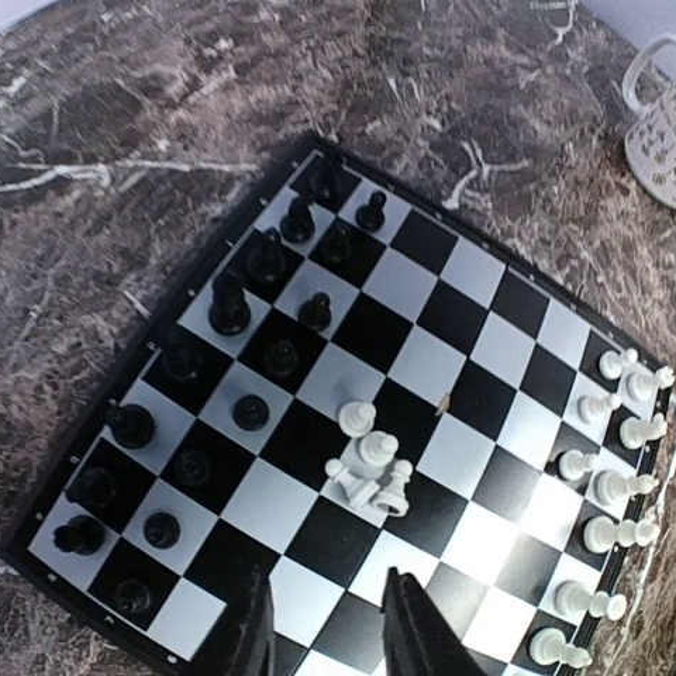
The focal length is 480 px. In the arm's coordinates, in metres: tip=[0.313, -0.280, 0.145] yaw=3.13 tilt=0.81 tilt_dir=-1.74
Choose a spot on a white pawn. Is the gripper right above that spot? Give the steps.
White pawn: at (634, 433)
Spot straight below the gripper: (285, 560)
Gap right in the picture ≈ 0.191 m
Gap up in the picture ≈ 0.050 m
Picture right, in the arm's axes = (cos(yaw), sin(yaw)) = (cos(3.13), sin(3.13)) = (-1.000, 0.012)
Picture up, in the arm's axes = (-sin(yaw), cos(yaw)) = (-0.012, -1.000)
Move = gap right · picture right + gap up · picture up = 0.191 · (-1.000, 0.012) + 0.050 · (-0.012, -1.000) = (-0.192, -0.048) m
Goal = tip + move = (0.313, -0.280) + (-0.192, -0.048) = (0.121, -0.328) m
Distance to move = √((-0.192)² + (-0.048)²) = 0.198 m
Lined up (within 0.02 m)? 0.198 ≥ 0.02, so no
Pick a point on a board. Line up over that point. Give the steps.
Board: at (472, 352)
Spot straight below the gripper: (285, 560)
Gap right in the picture ≈ 0.094 m
Gap up in the picture ≈ 0.097 m
Picture right, in the arm's axes = (cos(yaw), sin(yaw)) = (cos(3.13), sin(3.13)) = (-1.000, 0.012)
Picture up, in the arm's axes = (-sin(yaw), cos(yaw)) = (-0.012, -1.000)
Move = gap right · picture right + gap up · picture up = 0.094 · (-1.000, 0.012) + 0.097 · (-0.012, -1.000) = (-0.095, -0.096) m
Goal = tip + move = (0.313, -0.280) + (-0.095, -0.096) = (0.218, -0.376) m
Distance to move = √((-0.095)² + (-0.096)²) = 0.135 m
Lined up to begin with (within 0.02 m)? 0.135 ≥ 0.02, so no
